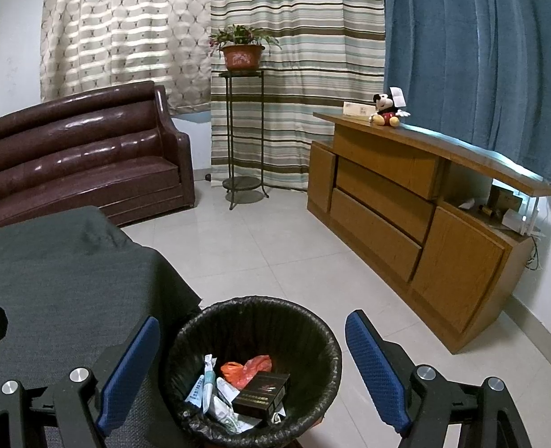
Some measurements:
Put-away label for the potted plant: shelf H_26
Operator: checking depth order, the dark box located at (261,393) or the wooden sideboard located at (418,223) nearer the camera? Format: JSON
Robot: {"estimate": "dark box"}
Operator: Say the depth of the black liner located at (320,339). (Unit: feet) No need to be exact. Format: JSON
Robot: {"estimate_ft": 1}
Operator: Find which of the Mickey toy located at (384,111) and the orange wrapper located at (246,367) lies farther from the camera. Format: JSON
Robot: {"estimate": "Mickey toy"}
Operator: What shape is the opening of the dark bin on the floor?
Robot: The bin's opening is round.
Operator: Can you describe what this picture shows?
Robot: It shows a tiled room with a brown leather sofa, a potted plant on a tall stand, a wooden counter with drawers, and a dark bin holding some rubbish, with blue gripper fingers in the foreground.
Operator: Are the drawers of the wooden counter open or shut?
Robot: The drawers are shut.
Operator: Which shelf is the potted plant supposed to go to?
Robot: Shelf H_26
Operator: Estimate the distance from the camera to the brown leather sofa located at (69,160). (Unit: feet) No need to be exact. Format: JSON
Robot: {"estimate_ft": 5}
